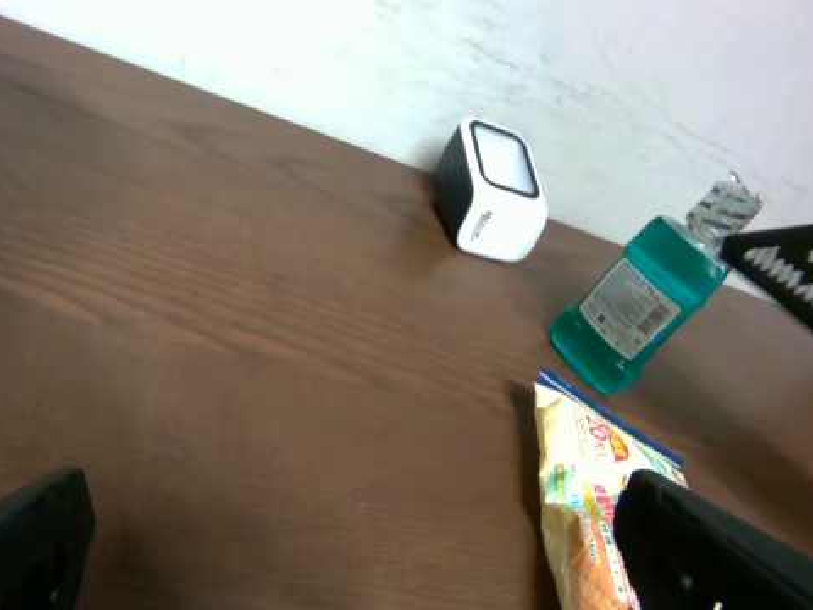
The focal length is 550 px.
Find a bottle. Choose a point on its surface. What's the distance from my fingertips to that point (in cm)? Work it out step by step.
Where the fingertips would meet: pixel (344, 501), depth ≈ 9.5 cm
Bottle: pixel (669, 271), depth ≈ 38.1 cm
Ahead = object depth − fingertip depth = 38.1 − 9.5 = 28.6 cm
Right of the fingertips ≈ 22.4 cm
Down from the fingertips ≈ -5.8 cm
Straight-line distance = √(ahead² + right² + down²) = √(28.6² + 22.4² + (-5.8)²) = 36.8 cm
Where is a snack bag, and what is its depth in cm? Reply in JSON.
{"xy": [593, 449], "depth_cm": 32.1}
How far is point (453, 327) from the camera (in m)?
0.43
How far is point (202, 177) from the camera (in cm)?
44.0
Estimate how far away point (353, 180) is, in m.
0.54
